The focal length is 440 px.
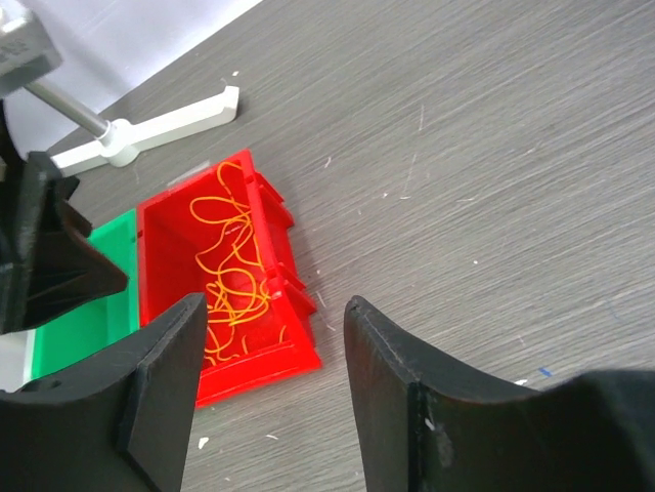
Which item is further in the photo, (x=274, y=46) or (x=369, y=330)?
(x=274, y=46)

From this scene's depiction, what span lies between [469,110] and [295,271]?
203 mm

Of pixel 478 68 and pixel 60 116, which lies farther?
pixel 60 116

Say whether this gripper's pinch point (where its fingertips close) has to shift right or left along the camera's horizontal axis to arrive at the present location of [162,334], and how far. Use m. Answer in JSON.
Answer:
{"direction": "left", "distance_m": 0.020}

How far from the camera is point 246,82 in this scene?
1.731 feet

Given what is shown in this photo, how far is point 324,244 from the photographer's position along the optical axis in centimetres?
39.1

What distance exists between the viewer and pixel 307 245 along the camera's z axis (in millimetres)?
397

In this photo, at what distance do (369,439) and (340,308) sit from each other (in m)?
0.254

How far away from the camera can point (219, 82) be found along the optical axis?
21.61 inches

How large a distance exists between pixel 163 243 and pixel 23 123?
1.474 feet

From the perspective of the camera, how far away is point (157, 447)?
87 mm

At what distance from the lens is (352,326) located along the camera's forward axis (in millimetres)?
128

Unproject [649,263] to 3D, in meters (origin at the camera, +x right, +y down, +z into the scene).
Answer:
(0.200, 0.011, 0.297)

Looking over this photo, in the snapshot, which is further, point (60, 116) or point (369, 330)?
point (60, 116)

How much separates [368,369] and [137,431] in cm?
5.4

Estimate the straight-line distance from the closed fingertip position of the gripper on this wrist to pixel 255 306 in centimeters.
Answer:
24.5

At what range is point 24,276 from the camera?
0.206 m

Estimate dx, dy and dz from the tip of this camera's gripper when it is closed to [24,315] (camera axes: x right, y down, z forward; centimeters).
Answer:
(-14.3, 1.7, 7.1)

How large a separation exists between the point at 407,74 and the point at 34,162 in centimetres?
34.9

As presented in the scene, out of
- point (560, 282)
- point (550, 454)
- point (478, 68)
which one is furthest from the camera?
point (478, 68)

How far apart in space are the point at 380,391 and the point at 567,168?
307 millimetres

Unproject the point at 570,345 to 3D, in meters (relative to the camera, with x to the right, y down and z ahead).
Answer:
(0.152, 0.063, 0.293)

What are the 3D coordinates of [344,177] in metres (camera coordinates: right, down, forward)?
(0.014, -0.063, 0.414)

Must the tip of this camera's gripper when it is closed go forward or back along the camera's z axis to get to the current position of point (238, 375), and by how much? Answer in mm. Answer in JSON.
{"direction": "forward", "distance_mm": 176}

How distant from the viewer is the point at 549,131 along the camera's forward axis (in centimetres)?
35.9

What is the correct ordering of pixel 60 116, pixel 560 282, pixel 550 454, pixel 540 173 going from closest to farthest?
pixel 550 454
pixel 560 282
pixel 540 173
pixel 60 116

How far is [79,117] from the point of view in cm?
49.3
